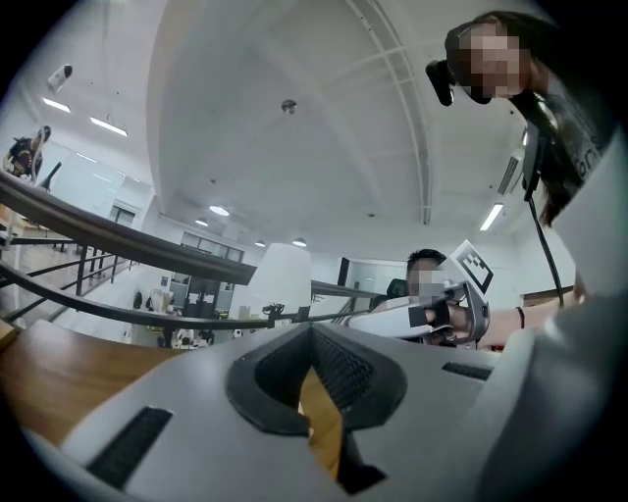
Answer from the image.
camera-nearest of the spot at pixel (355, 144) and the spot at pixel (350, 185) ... the spot at pixel (355, 144)
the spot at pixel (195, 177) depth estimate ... 330 centimeters
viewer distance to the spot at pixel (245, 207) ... 467 centimeters
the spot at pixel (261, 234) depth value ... 626 centimeters
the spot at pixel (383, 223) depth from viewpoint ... 424 centimeters
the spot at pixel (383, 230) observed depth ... 445 centimeters
